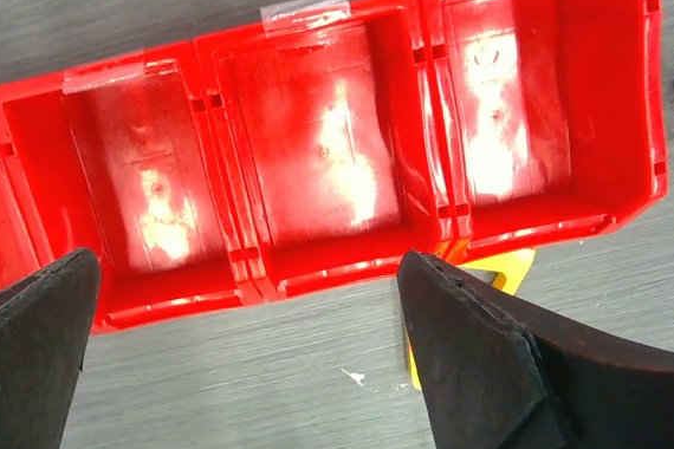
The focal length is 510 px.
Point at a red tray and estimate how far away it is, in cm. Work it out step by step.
Pixel: (31, 180)
Endpoints: (219, 32), (278, 299)
Apparent size = √((278 − 219)² + (299 − 32)²) = 273 px
Physical size ≈ 16.7 cm
Depth = focal length × physical size / apparent size = 510 × 16.7 / 273 = 31.2 cm
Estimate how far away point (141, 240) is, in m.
0.381
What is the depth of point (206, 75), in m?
0.274
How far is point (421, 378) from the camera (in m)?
0.130
